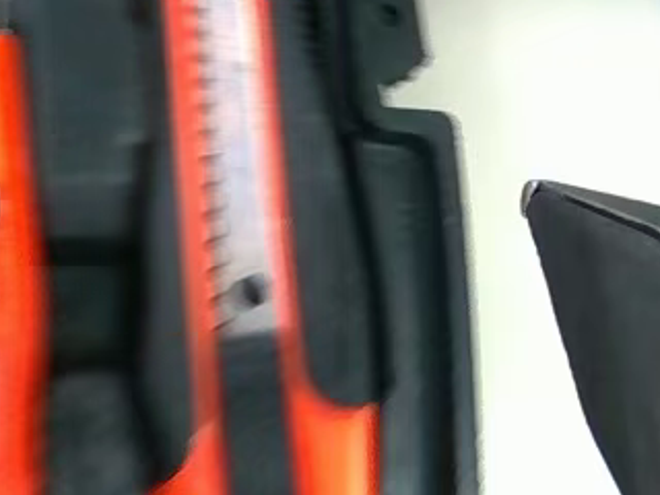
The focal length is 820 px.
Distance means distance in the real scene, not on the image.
Measure the point at 85,40 to the point at 300,308, straight line.
=> 6 cm
what is distance of the point at 215,452 to the camera
=> 13 cm
Along the viewing direction, how far away is the point at 355,283?
=> 14 cm
How far away from the viewer does the point at 13,324 sit?
=> 12 cm
Compute the depth of the point at 108,376 in camera coordinates.
=> 13 cm
Please tell me the depth of the point at 85,40 as seen from the camera.
=> 13 cm
Looking at this photo, what's the depth of the point at 300,308?
=> 14 cm
